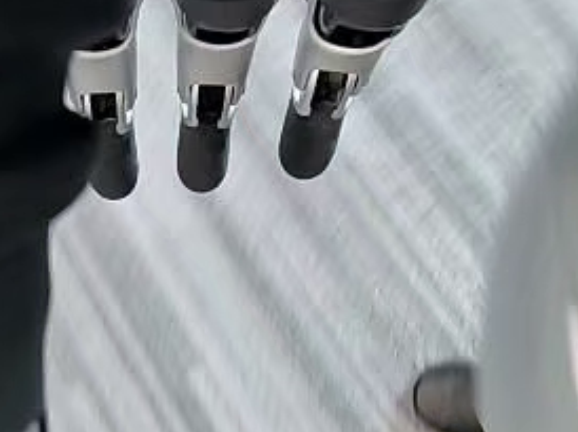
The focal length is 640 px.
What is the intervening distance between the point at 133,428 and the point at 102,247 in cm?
17.3

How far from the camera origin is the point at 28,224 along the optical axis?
6.0 cm

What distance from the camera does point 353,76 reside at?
0.15 meters

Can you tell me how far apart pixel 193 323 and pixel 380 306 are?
163 millimetres

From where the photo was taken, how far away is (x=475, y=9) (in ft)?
1.96

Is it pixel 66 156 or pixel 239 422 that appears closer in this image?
pixel 66 156

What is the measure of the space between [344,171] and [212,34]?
0.45 metres

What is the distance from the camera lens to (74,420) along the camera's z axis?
0.58 metres

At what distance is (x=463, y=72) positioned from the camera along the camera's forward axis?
0.59 meters

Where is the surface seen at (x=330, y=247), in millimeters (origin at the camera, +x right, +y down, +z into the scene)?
(34, 28, 573)

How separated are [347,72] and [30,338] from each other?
3.97 inches

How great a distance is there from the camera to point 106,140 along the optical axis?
146 millimetres

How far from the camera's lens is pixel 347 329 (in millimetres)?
561

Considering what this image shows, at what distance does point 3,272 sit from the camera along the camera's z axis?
0.194 ft

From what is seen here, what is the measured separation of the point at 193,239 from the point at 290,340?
0.13 meters

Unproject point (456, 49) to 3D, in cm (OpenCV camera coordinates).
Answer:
(13.9, -14.2, 59.4)

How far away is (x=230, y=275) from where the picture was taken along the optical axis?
58.0 cm

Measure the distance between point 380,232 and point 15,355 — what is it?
516 mm

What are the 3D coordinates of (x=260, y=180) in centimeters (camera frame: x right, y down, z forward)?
(-2.7, -3.2, 59.1)
